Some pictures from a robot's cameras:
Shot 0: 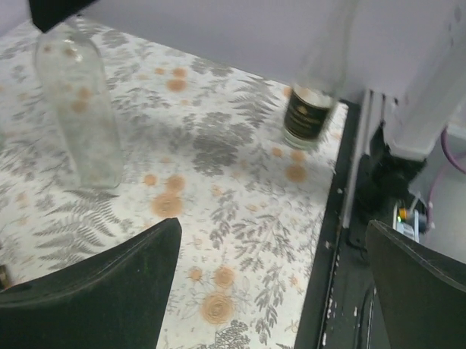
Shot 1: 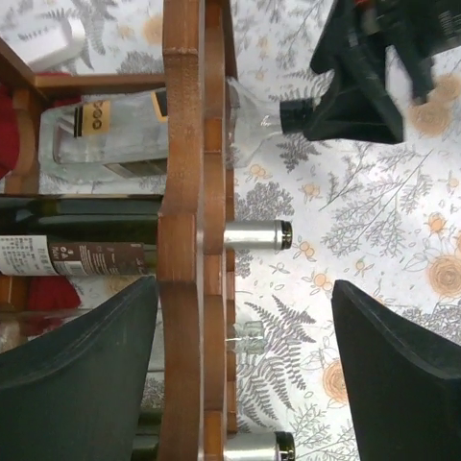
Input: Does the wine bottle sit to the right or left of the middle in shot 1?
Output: left
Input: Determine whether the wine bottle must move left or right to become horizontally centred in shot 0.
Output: left
